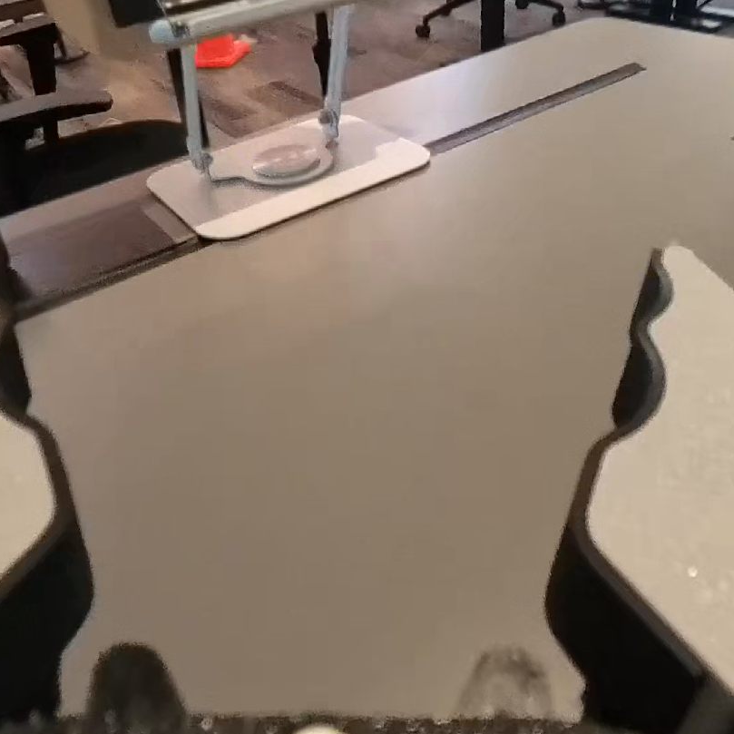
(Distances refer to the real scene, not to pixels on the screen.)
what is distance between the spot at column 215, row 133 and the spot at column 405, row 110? approx. 210.6 cm
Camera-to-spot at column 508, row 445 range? approx. 37.7 cm
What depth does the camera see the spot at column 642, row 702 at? approx. 7.3 cm
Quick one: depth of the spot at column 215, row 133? approx. 264.8 cm
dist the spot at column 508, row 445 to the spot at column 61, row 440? approx. 24.0 cm
